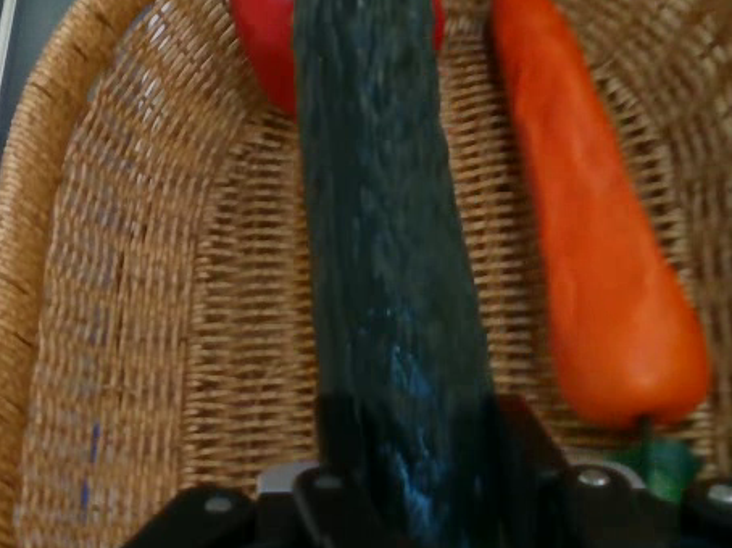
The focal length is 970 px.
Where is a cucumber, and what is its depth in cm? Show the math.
Pixel: (405, 418)
Endpoints: (312, 257), (463, 242)
Apparent size = sqrt((463 - 312)^2 + (257 - 242)^2) = 152 px
True size ≈ 2.8 cm
Distance = focal length * true size / apparent size = 970 * 2.8 / 152 = 17.9 cm
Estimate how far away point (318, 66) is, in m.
0.20
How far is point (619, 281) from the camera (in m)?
0.27
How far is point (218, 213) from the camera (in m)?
0.37
